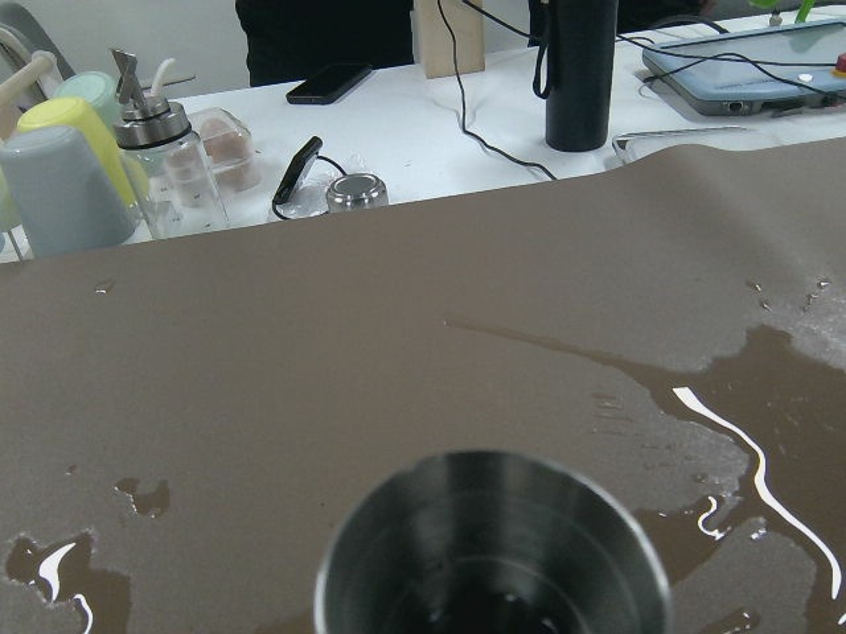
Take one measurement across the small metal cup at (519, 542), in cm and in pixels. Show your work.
True size ≈ 9.4 cm
Edges: (335, 542), (651, 542)
Size in pixels = 651 - 335 = 316 px
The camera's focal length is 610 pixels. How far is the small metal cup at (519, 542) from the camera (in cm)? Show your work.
Depth = focal length * true size / size in pixels = 610 * 9.4 / 316 = 18.1 cm
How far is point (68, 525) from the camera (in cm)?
23.9
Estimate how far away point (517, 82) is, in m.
0.901
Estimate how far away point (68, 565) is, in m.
0.225
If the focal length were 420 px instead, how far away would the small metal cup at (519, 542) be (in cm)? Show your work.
Depth = focal length * true size / size in pixels = 420 * 9.4 / 316 = 12.5 cm
